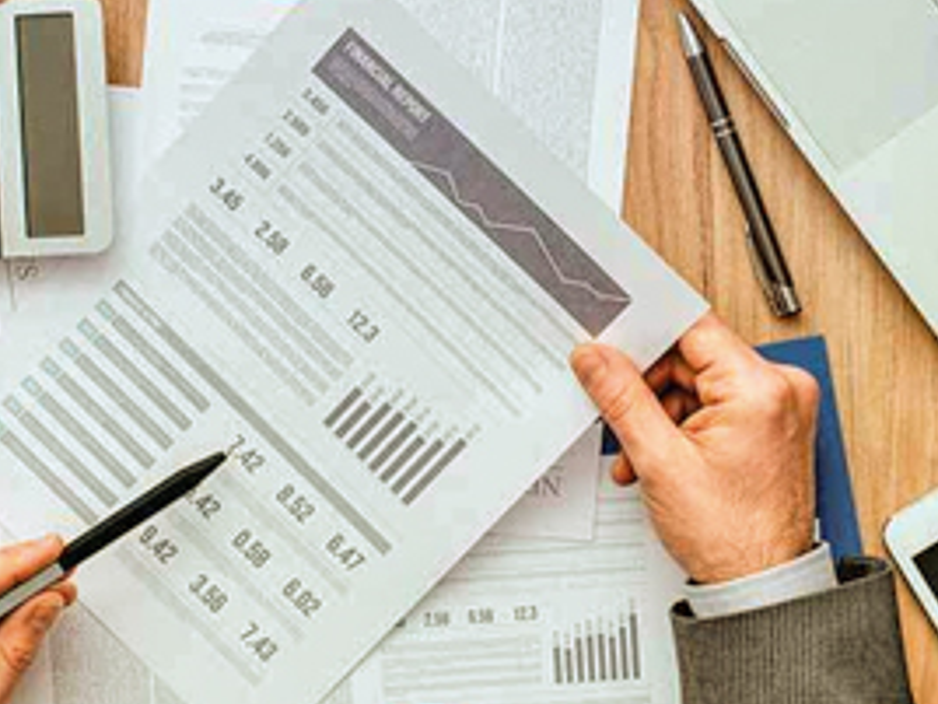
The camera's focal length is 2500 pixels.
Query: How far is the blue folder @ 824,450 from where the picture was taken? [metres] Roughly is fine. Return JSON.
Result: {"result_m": 1.09}
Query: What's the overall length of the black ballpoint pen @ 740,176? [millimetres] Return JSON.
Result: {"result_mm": 138}
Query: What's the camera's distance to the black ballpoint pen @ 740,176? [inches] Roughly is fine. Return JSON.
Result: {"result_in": 43}
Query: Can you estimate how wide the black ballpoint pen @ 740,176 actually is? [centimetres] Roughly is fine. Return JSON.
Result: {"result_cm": 1}
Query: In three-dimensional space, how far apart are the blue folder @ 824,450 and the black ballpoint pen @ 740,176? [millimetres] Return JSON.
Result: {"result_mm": 125}
